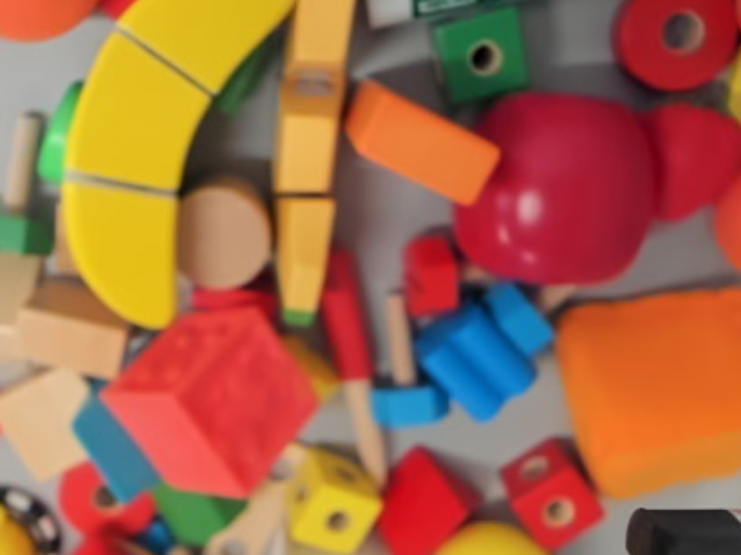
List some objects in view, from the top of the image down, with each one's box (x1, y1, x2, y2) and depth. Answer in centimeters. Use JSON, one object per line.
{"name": "dark red toy apple", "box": [454, 92, 658, 284], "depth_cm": 33.1}
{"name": "red textured cube", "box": [403, 235, 461, 316], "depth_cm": 38.3}
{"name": "red textured cube", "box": [320, 246, 374, 381], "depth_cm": 40.1}
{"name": "red textured cube", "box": [101, 307, 318, 497], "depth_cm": 35.1}
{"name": "red textured cube", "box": [501, 439, 604, 551], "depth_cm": 41.4}
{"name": "red textured cube", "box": [58, 463, 157, 537], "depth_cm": 43.1}

